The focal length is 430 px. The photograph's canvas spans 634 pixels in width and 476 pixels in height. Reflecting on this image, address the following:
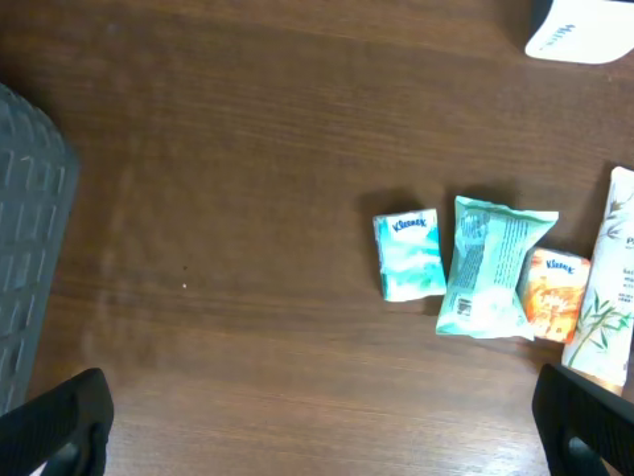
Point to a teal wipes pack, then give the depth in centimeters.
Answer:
(493, 265), 35.3 centimeters

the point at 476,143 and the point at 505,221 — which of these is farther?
the point at 476,143

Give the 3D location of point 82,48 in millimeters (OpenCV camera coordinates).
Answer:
(-210, -170, 386)

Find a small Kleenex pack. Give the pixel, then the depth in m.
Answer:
(411, 255), 0.363 m

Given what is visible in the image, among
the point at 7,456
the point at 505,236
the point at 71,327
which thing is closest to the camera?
the point at 7,456

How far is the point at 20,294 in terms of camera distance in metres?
0.337

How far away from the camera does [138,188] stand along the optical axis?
1.274ft

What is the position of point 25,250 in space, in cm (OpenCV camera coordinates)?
(-22.2, 0.9, 32.9)

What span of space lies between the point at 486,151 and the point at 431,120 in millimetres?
59

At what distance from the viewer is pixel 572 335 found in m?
0.369

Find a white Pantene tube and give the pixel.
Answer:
(628, 270)

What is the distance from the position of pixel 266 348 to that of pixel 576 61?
0.392m

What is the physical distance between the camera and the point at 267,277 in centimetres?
39.1

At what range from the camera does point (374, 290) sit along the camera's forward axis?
393mm

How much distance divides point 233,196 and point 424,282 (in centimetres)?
18.5

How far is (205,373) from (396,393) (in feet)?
0.580

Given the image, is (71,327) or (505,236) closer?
(505,236)

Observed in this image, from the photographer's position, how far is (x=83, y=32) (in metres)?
0.386

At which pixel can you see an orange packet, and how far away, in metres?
(555, 294), 0.370 metres

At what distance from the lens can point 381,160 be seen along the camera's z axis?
0.391m

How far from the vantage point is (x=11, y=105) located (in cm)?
28.3
